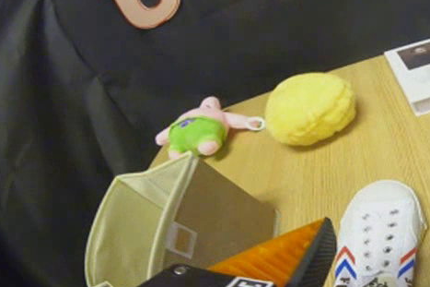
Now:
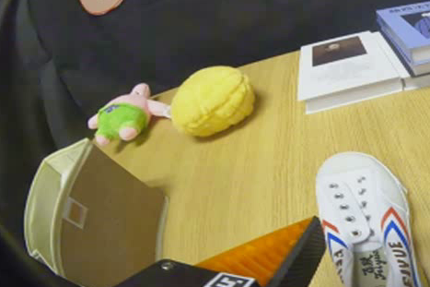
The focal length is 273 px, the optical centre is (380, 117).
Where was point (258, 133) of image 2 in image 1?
[368, 138]
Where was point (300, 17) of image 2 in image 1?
[371, 24]
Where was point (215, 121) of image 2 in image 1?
[323, 128]
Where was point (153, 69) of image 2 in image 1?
[215, 83]
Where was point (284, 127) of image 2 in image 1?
[396, 130]
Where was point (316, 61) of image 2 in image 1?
[409, 65]
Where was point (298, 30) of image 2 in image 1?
[371, 37]
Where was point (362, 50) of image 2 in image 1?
out of view
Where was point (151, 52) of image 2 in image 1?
[212, 64]
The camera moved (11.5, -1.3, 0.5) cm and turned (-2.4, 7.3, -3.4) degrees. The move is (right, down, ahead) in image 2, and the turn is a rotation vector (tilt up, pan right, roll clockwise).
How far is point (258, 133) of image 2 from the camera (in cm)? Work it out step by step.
In image 1: (368, 138)
Lens distortion: too large to triangulate
Estimated depth ~ 38.0 cm
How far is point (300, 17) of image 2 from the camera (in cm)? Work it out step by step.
In image 1: (371, 24)
Lens distortion: too large to triangulate
Estimated depth ~ 64.5 cm
